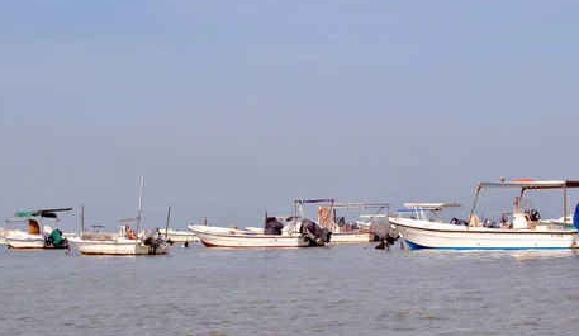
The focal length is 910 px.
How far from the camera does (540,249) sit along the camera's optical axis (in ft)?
177

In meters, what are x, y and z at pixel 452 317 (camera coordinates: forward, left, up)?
(21.03, -3.79, -3.47)

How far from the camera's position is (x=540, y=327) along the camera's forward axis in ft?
61.0

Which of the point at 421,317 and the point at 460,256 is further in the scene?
the point at 460,256

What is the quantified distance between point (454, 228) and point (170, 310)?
3326 centimetres

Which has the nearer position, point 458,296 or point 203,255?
point 458,296

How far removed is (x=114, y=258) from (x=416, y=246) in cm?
2322

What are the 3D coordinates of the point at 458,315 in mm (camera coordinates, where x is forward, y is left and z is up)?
(21618, -4019, -3506)

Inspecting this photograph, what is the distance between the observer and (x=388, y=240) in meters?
78.2

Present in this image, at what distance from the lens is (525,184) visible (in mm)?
55191

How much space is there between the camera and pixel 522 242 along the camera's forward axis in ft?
176

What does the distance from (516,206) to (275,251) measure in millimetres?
26358

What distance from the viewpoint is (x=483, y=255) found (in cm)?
5413

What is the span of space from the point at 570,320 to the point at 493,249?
3465 cm

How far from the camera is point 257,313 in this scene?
76.4ft

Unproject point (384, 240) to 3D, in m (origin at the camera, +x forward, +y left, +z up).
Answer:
(78.63, -8.23, -6.26)

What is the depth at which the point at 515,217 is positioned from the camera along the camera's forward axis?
55.6m

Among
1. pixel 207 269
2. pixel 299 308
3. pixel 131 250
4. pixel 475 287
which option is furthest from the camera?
pixel 131 250

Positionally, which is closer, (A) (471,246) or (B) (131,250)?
(A) (471,246)

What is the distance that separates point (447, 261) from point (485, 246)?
749 cm

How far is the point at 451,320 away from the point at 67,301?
1388 cm

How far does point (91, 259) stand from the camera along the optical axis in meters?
66.9

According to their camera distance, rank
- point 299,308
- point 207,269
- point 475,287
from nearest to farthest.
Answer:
point 299,308
point 475,287
point 207,269
